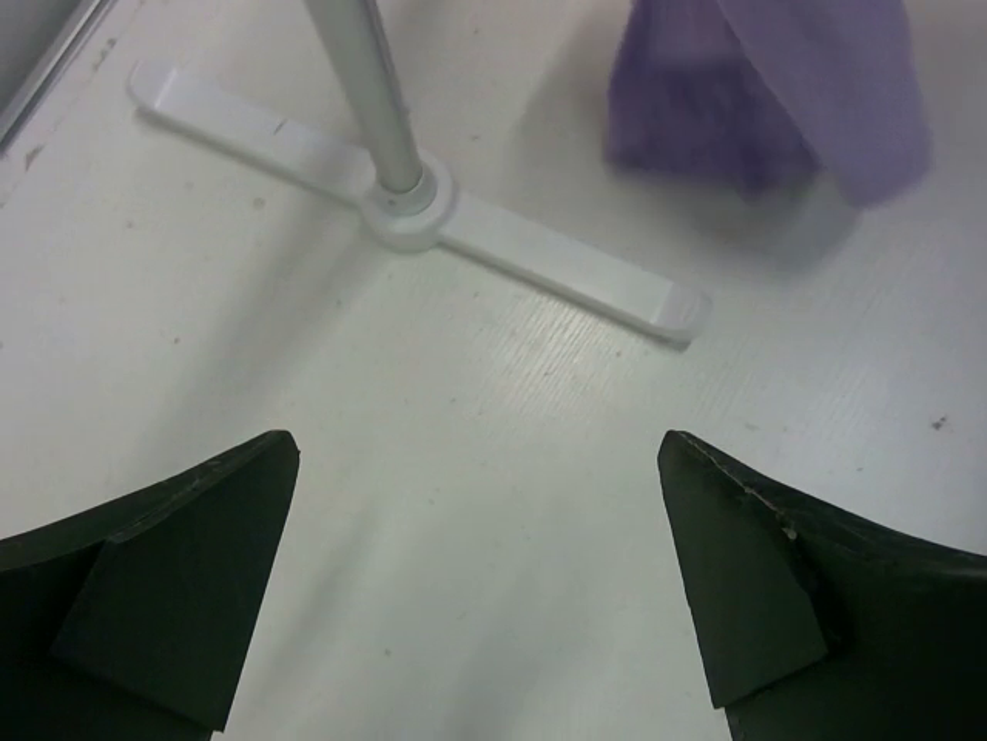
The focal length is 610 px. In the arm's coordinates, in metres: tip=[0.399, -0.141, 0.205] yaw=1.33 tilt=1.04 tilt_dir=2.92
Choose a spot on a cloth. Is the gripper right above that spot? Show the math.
Cloth: at (756, 96)
Going straight down, the gripper lands at: (500, 460)
Error right in the image ≈ 0.149 m
Error up in the image ≈ 0.202 m
Image right, in the arm's axes = (cos(yaw), sin(yaw)) = (cos(1.33), sin(1.33)) = (0.238, 0.971)
Image up, in the arm's axes = (-sin(yaw), cos(yaw)) = (-0.971, 0.238)
Move = error right × image right + error up × image up = 0.149 × (0.238, 0.971) + 0.202 × (-0.971, 0.238) = (-0.161, 0.193) m
Goal = tip + move = (0.399, -0.141) + (-0.161, 0.193) = (0.238, 0.052) m
Distance to move = √((-0.161)² + 0.193²) = 0.251 m
Lined up (within 0.02 m)? 0.251 ≥ 0.02, so no
